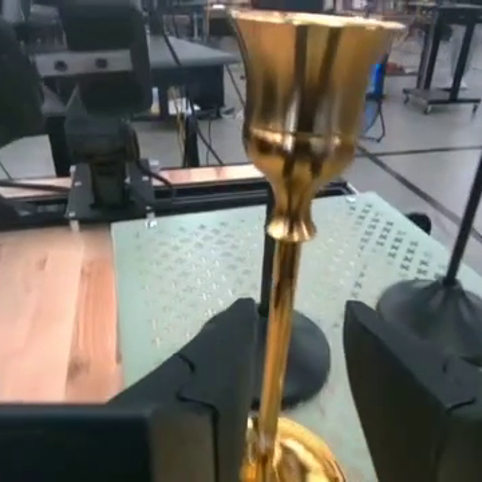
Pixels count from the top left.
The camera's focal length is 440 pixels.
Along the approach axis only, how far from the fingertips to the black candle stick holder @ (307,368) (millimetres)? about 75 mm
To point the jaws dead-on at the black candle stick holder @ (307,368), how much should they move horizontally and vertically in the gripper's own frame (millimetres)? right by 12 mm, down by 72 mm
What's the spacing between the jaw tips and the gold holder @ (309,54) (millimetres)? about 61 mm
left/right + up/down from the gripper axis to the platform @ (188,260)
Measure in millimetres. left by 58 mm, down by 59 mm
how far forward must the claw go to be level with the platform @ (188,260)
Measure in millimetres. about 175 mm
